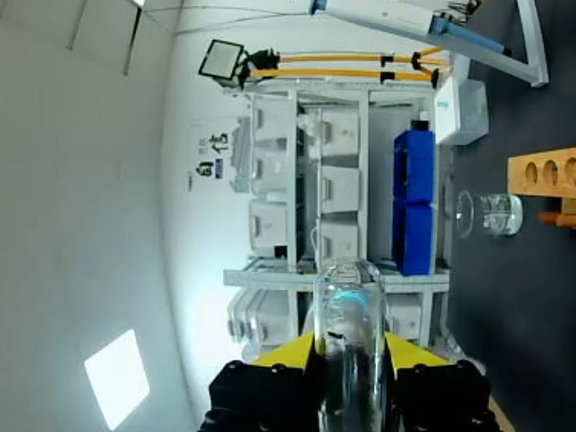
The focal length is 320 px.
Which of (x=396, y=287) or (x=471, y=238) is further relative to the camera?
(x=396, y=287)

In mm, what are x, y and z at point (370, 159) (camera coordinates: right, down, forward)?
(603, -423, 2310)

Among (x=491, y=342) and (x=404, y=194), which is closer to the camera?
(x=491, y=342)

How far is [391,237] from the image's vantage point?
2.317 metres

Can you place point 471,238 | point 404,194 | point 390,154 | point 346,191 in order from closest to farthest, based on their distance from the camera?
point 471,238, point 346,191, point 404,194, point 390,154

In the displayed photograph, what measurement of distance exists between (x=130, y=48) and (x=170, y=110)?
2.353ft

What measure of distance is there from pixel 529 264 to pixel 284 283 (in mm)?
1691

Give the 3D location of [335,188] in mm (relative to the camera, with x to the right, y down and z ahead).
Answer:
(260, -153, 1770)

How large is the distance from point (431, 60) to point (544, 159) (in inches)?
76.56

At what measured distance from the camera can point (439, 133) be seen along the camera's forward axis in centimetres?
56.2

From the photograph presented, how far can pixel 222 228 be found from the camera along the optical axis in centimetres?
259.5

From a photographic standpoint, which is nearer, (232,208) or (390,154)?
(390,154)

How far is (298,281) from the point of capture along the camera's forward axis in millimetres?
1932

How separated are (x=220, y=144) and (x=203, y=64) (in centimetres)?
96.3

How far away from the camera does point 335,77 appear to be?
1.785 m

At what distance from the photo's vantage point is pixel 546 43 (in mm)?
250

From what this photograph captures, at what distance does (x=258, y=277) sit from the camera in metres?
1.984

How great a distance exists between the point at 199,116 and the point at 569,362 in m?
2.750

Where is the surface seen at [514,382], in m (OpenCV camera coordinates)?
(0.313, 0.246, 0.333)

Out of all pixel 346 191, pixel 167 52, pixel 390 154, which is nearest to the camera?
pixel 346 191

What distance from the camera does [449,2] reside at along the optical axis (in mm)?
2019

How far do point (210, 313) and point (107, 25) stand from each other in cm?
244.2

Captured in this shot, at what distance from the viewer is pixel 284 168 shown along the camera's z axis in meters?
1.910
